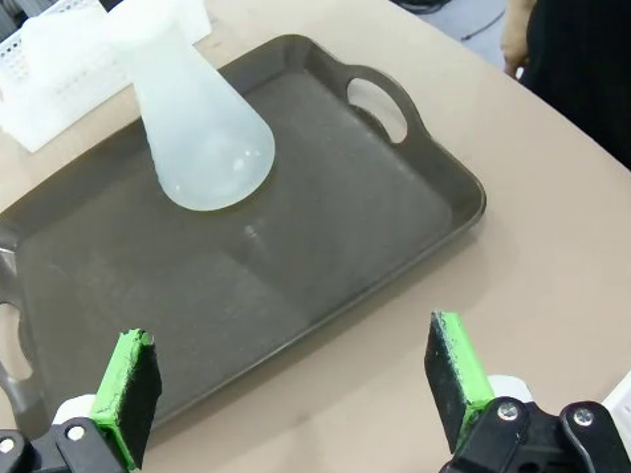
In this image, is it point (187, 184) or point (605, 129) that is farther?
point (605, 129)

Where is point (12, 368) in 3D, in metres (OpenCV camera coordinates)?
(-0.262, 0.119, 0.352)

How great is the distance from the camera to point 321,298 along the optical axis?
1.098 ft

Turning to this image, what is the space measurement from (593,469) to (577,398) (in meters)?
0.234

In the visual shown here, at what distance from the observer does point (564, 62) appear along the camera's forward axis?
1.331 ft

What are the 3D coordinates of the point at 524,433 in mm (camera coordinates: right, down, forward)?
(41, 39, 83)

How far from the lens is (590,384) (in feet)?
0.875

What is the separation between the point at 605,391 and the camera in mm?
262

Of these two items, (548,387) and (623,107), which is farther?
(623,107)

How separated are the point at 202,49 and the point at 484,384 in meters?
0.523

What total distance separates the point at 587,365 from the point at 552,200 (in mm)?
128

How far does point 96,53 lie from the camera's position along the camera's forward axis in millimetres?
460

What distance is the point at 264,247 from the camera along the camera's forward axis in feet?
1.198

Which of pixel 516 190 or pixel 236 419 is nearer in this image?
pixel 236 419

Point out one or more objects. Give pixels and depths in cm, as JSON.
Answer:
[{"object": "tray", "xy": [389, 232], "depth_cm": 35.1}]

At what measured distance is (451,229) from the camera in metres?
0.341

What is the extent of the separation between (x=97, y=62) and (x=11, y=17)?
2.495 meters

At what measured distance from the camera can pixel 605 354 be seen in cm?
27.4
